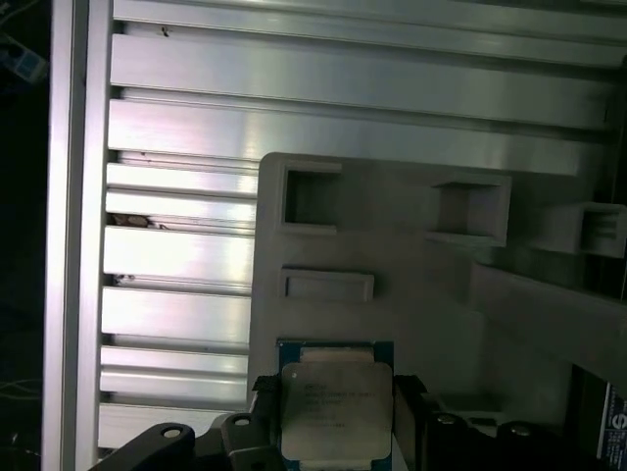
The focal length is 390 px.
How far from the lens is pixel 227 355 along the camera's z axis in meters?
0.256

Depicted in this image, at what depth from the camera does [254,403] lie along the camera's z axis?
4.85 inches

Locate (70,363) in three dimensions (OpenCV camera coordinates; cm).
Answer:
(-16.0, 8.1, 25.2)

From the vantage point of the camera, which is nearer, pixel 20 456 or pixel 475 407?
pixel 475 407

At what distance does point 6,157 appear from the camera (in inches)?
39.46

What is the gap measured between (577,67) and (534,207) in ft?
0.311

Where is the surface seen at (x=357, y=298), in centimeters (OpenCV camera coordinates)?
(2.7, 3.5, 23.6)

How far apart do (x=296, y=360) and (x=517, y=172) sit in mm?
191

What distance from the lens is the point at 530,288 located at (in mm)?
189

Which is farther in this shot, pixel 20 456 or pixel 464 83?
pixel 20 456

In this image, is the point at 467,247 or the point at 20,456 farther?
the point at 20,456

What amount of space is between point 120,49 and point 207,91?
5.9 cm

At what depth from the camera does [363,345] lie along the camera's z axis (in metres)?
0.151

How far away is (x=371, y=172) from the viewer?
24.2cm

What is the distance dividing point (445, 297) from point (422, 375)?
5.4 centimetres

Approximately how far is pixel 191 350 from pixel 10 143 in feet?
3.539

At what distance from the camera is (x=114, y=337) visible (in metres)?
0.254

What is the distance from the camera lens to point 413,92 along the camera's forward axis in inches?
9.63

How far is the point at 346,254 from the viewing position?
246mm

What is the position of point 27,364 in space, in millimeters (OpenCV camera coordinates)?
(-796, 345, 1067)

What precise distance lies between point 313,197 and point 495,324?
0.478ft
